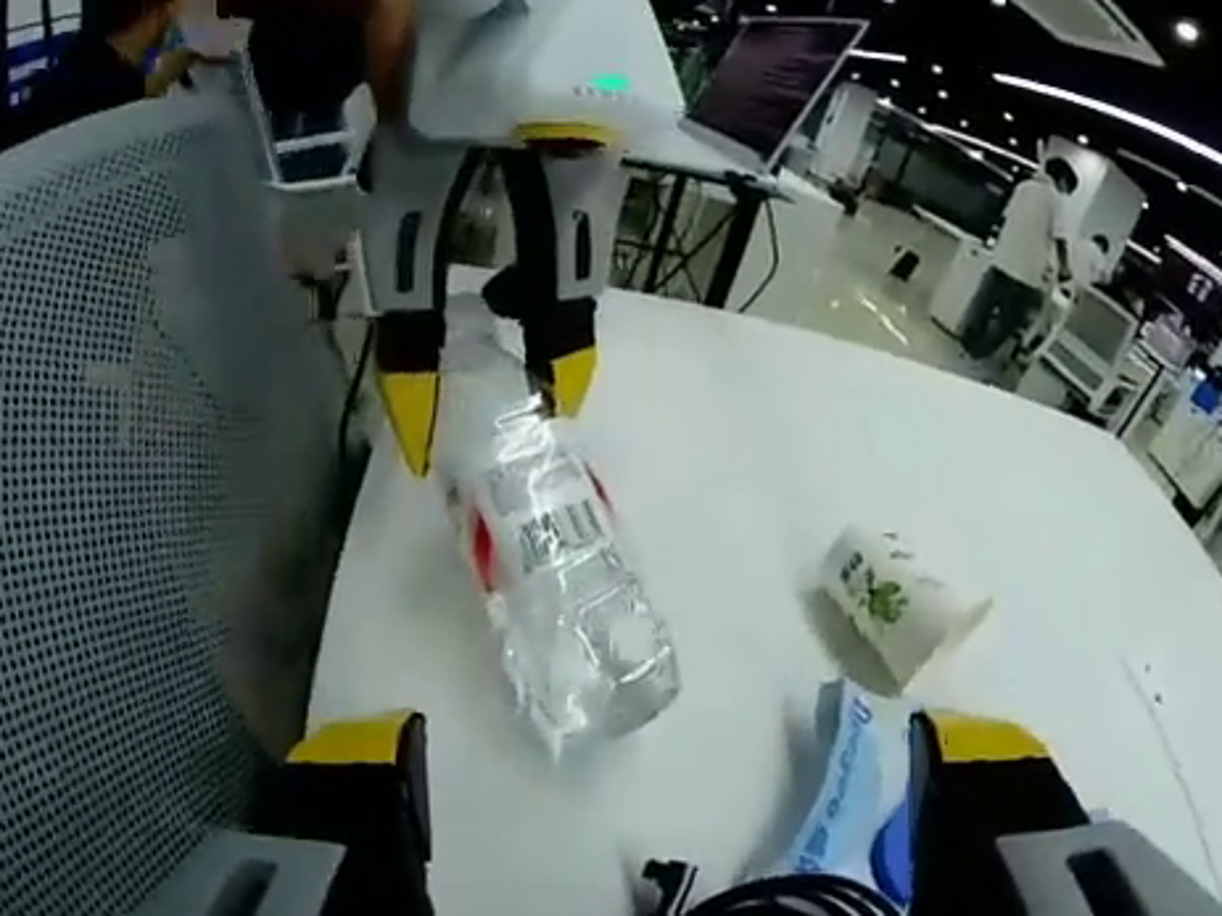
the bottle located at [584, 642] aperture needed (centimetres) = 5.3
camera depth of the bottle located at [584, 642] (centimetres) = 17.6
